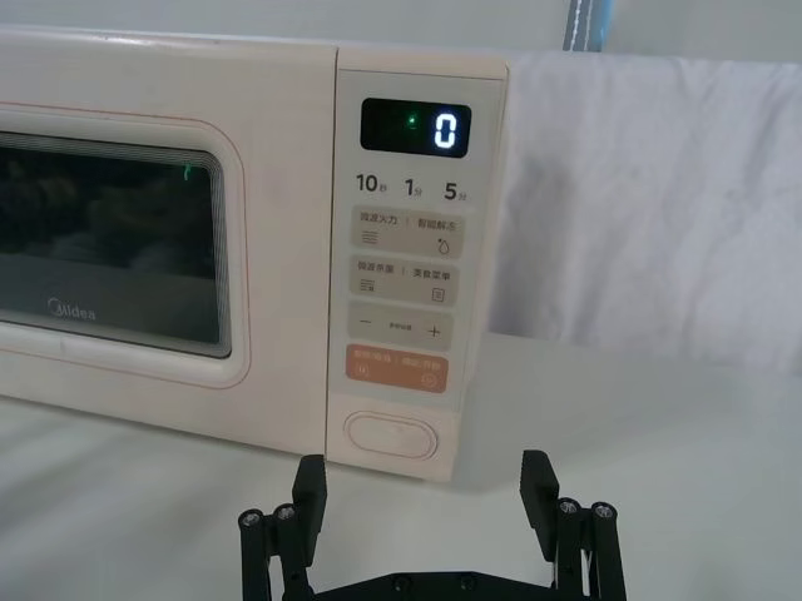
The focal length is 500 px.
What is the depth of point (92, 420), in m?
0.348
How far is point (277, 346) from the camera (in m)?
0.288
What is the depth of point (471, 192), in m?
0.237
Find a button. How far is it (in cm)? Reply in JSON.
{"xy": [394, 436], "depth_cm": 29.5}
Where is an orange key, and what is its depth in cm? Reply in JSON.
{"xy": [399, 371], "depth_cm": 27.8}
